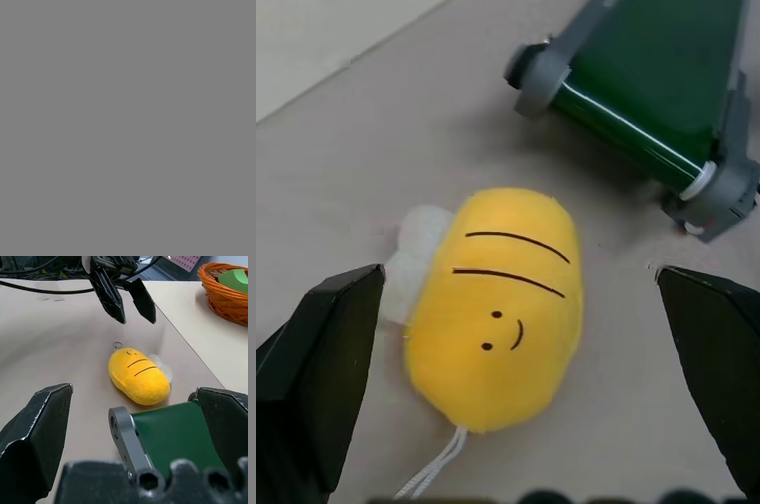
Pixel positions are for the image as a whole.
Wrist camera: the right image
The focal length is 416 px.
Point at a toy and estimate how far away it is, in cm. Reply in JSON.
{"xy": [494, 306], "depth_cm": 14.5}
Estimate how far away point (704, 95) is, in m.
0.221
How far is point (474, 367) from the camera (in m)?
0.140
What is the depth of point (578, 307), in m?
0.168
